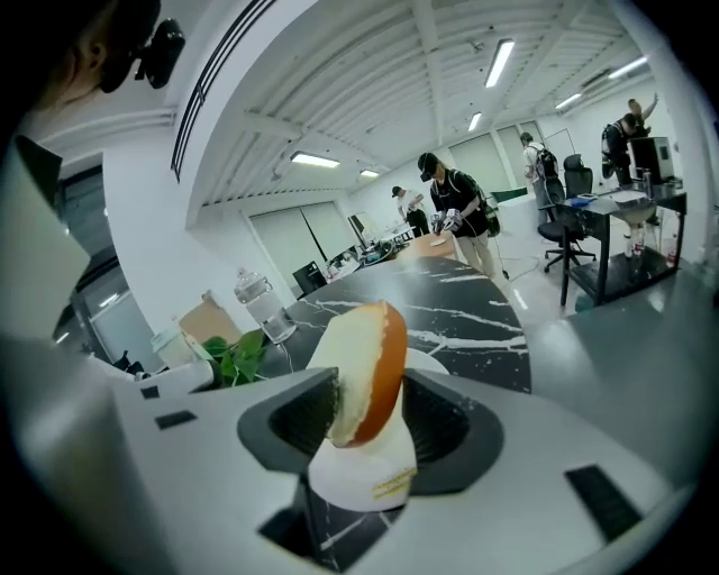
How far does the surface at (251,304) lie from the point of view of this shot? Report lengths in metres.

0.35m

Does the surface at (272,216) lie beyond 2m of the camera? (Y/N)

Y

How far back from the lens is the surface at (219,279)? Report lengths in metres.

2.33m

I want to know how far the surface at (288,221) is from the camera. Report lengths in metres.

3.95m

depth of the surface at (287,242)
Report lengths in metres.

3.83m

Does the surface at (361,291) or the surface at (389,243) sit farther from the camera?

the surface at (389,243)

